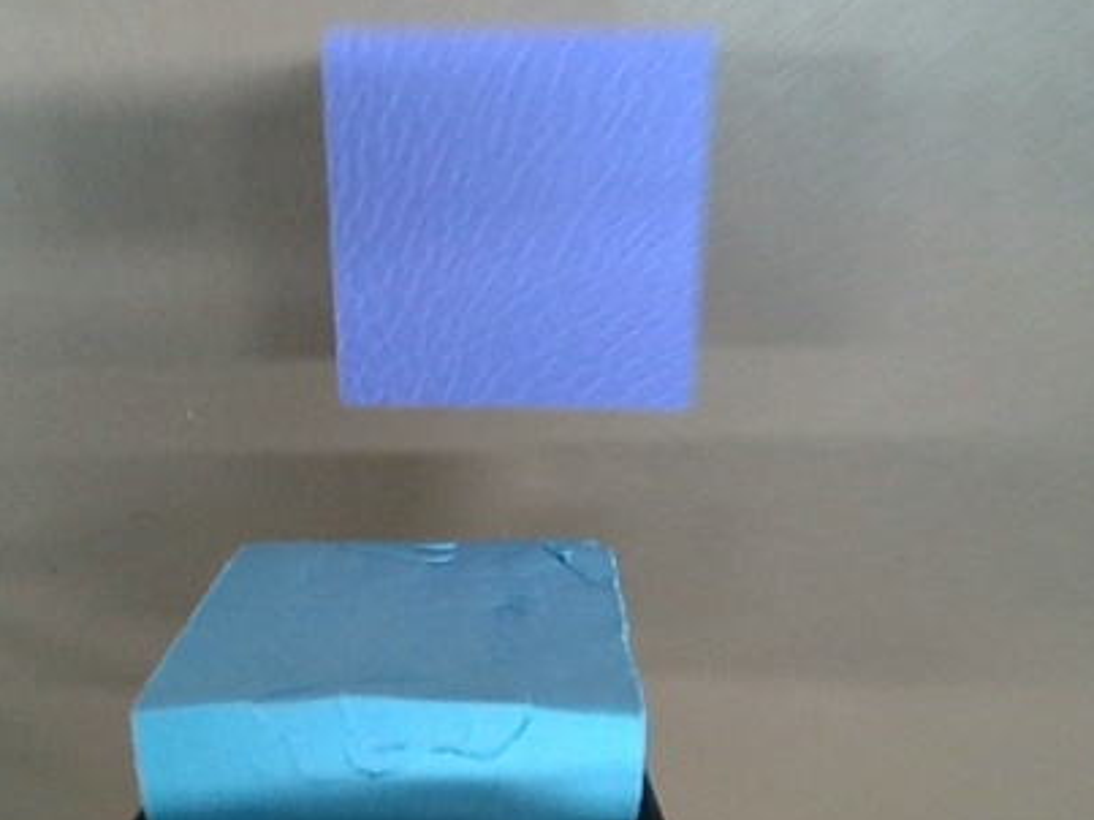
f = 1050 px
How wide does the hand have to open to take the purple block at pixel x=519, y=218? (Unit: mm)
59
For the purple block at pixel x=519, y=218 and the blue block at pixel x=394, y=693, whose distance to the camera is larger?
purple block
